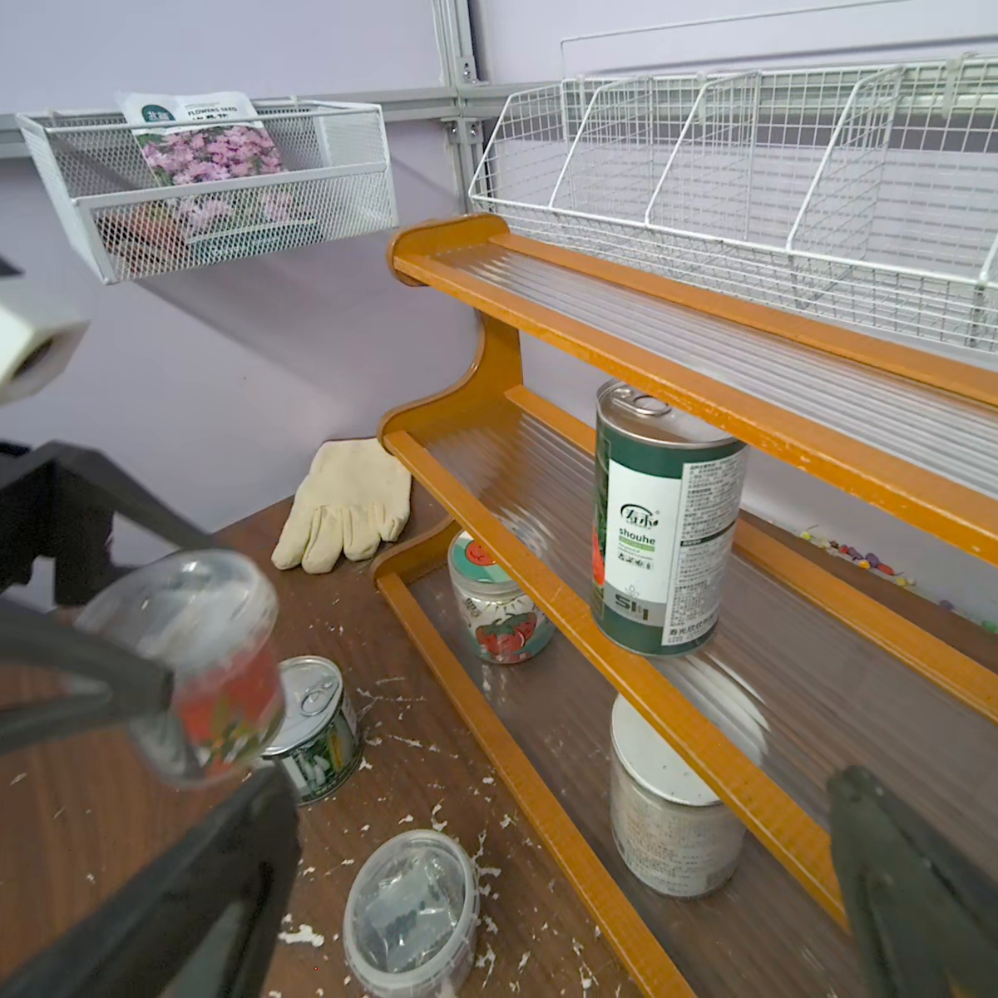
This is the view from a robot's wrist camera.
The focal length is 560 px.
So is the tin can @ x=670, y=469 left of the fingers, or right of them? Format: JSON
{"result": "right"}

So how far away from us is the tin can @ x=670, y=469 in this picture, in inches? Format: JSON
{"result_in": 9.3}

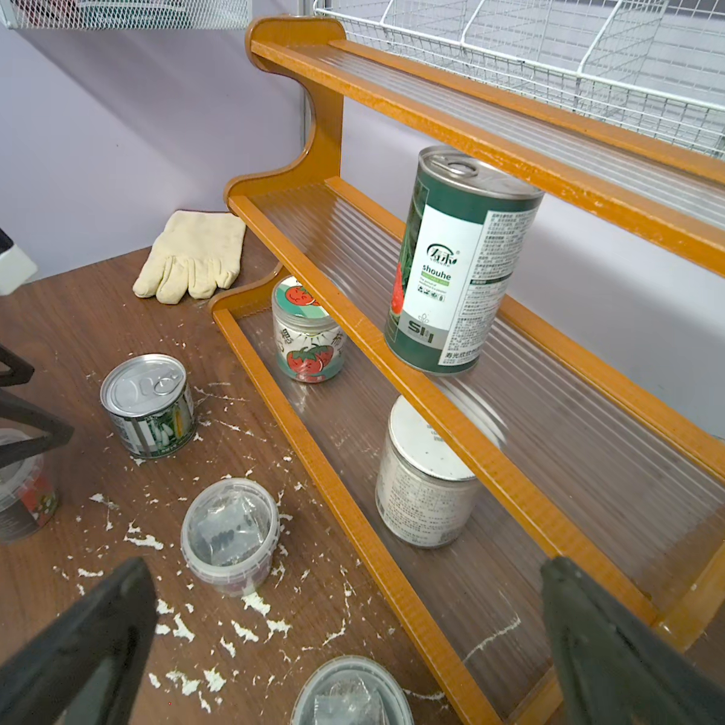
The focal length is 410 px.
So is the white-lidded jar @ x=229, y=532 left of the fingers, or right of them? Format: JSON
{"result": "left"}

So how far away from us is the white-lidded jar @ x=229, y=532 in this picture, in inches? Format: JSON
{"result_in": 11.7}

